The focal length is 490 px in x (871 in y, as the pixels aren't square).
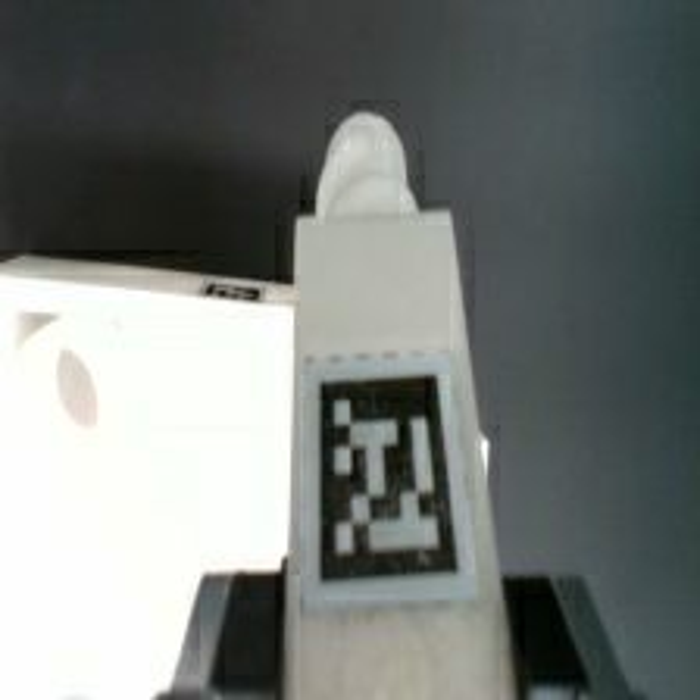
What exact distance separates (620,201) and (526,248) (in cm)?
4.6

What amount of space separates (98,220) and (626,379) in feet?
0.78

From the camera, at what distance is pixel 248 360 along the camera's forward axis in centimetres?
21.0

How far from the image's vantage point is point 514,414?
23.1 cm

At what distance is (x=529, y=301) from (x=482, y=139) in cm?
4.7

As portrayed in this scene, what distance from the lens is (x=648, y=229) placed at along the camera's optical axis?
231 mm

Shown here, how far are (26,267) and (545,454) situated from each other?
22.4 cm

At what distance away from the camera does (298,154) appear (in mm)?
206

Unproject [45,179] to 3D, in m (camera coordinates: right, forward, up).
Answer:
(-0.120, 0.192, 0.036)

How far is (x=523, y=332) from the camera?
0.23 metres

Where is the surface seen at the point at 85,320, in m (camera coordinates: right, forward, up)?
(-0.107, 0.198, 0.005)

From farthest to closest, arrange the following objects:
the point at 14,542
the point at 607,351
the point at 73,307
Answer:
the point at 607,351 → the point at 14,542 → the point at 73,307

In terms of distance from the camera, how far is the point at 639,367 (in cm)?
23.8

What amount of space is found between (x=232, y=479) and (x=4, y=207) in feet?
0.35

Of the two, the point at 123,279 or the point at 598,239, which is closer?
the point at 123,279

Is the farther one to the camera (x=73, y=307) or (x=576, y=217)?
(x=576, y=217)

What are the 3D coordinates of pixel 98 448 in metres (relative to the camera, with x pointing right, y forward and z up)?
(-0.106, 0.205, -0.024)

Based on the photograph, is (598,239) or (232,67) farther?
(598,239)

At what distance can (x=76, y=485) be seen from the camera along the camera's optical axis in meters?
0.20

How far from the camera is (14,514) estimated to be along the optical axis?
202 millimetres

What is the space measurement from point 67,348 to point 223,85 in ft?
0.28

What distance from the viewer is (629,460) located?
0.794ft

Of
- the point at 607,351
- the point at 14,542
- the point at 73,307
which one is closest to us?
the point at 73,307
